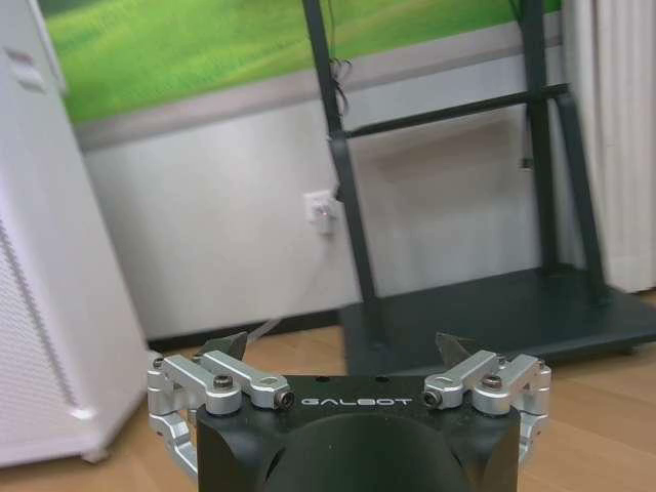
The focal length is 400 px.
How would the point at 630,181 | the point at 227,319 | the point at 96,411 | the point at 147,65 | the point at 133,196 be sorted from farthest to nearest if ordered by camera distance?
the point at 227,319, the point at 133,196, the point at 147,65, the point at 630,181, the point at 96,411

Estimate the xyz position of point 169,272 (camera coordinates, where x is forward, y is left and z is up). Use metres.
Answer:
(1.293, 0.496, -0.074)

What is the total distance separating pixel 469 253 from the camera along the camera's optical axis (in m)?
1.231

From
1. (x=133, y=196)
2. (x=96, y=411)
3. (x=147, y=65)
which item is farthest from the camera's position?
(x=133, y=196)

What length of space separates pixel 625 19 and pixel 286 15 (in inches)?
32.27

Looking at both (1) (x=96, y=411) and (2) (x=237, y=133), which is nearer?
(1) (x=96, y=411)

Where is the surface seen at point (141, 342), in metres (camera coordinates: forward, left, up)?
(1.067, 0.484, -0.250)

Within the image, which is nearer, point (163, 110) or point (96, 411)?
point (96, 411)

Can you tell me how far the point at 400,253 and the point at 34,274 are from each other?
925 millimetres

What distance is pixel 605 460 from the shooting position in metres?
0.641

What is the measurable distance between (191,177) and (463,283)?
0.880 m

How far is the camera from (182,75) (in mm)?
1132

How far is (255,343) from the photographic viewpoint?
1.300 meters

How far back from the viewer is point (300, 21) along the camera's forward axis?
108.0 cm

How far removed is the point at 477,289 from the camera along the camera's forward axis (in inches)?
45.03

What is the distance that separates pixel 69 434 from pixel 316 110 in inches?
38.72

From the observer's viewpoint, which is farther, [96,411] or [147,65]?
[147,65]

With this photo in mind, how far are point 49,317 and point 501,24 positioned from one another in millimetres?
1285

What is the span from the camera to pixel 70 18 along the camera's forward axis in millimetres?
1105

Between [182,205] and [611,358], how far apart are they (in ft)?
3.885

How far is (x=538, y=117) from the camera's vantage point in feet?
3.323

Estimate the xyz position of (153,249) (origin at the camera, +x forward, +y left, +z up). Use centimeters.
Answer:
(127.5, 54.2, -0.1)

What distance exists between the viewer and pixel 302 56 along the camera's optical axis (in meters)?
1.105
